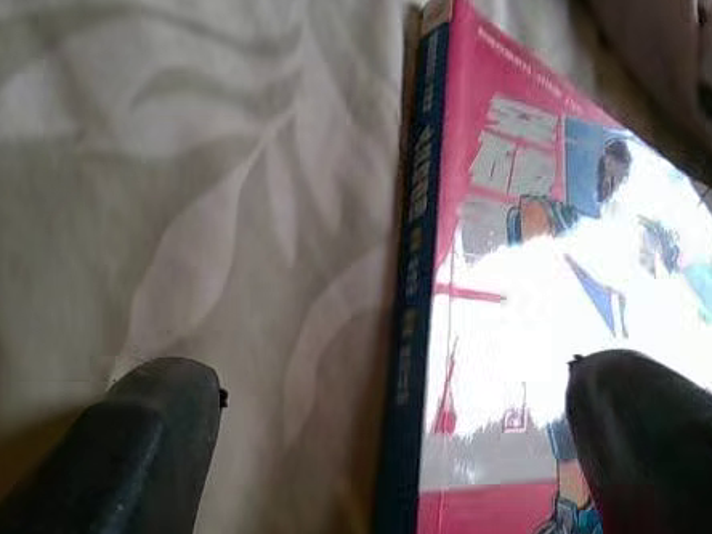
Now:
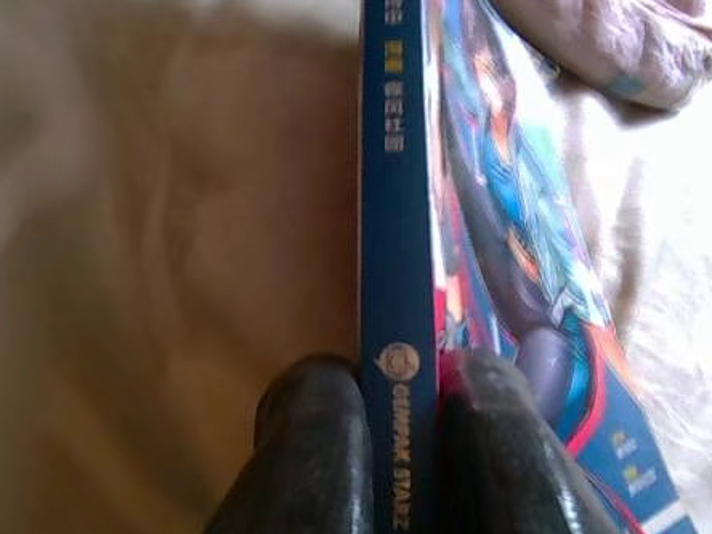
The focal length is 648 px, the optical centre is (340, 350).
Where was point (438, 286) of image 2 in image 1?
moved
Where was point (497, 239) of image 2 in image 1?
out of view
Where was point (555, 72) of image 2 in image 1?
out of view
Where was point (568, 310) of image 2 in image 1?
out of view
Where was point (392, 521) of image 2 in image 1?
on the gripper
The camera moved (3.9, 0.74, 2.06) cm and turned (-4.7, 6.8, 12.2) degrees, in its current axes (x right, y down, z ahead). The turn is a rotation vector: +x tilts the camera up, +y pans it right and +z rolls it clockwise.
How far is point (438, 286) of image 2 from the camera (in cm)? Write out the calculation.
Same point in image 1: it moved, so can't triangulate
Estimated depth: about 9.3 cm
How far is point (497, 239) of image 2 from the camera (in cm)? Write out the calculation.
Same point in image 1: out of view, so can't triangulate
Estimated depth: about 15.4 cm
